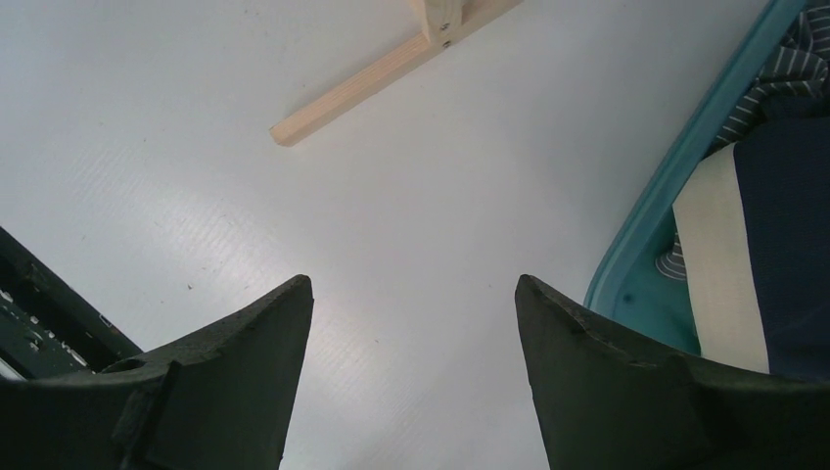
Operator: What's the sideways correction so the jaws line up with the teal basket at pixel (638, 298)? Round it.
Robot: right by 16 centimetres
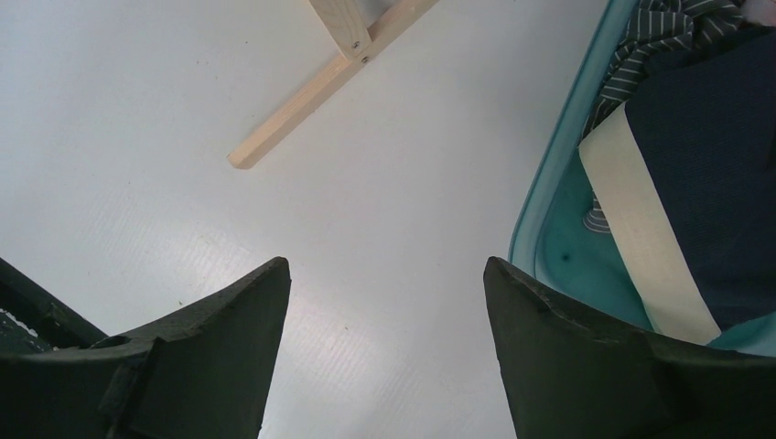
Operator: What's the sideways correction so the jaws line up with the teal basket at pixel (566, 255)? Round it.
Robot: right by 14 centimetres
